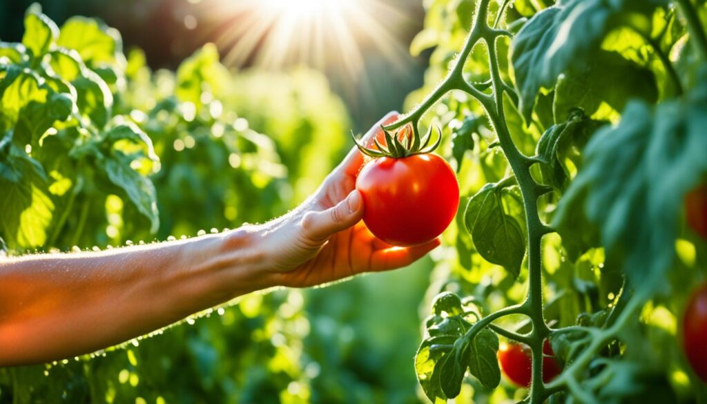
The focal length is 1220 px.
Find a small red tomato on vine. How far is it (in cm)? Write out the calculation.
Pixel: (407, 190)
Opposite edges: (396, 134), (418, 244)
Apparent span = √((418 - 396)² + (244 - 134)²) = 112 px
True span ≈ 8.2 cm
Depth = focal length × true span / apparent span = 1220 × 8.2 / 112 = 89.3 cm
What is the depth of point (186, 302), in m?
1.040
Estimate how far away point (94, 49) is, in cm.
129.7
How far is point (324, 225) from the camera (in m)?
0.936
